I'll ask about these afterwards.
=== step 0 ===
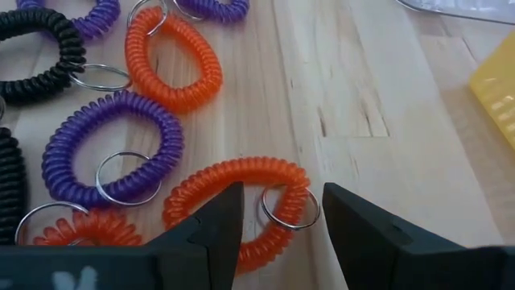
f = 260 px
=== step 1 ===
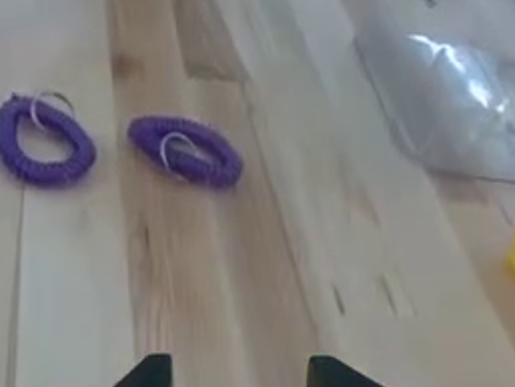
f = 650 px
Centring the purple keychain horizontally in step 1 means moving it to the right.
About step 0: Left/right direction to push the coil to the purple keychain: left.
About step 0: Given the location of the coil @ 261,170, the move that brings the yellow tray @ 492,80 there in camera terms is 131 mm to the left, 48 mm down and 35 mm back.
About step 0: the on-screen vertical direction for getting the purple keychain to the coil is down
